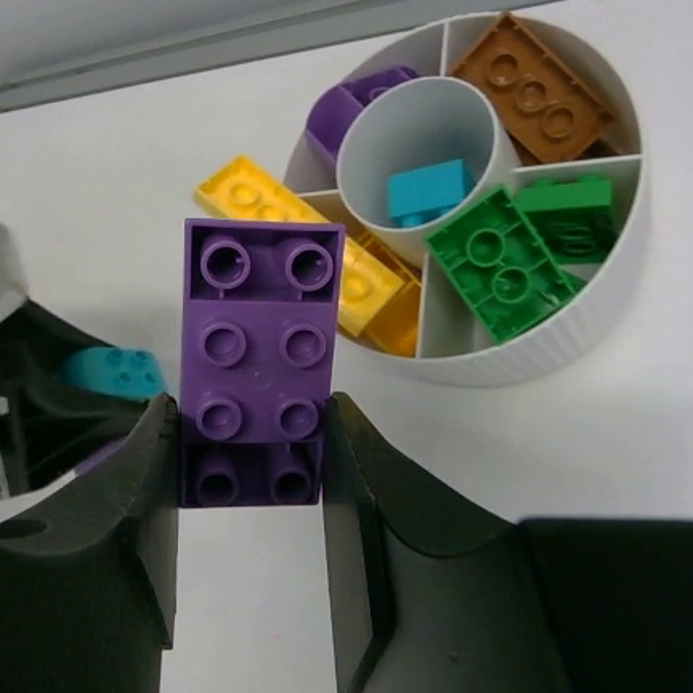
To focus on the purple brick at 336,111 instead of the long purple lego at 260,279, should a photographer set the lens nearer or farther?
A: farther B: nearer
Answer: A
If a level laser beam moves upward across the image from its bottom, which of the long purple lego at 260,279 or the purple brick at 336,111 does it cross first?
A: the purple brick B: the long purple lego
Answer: B
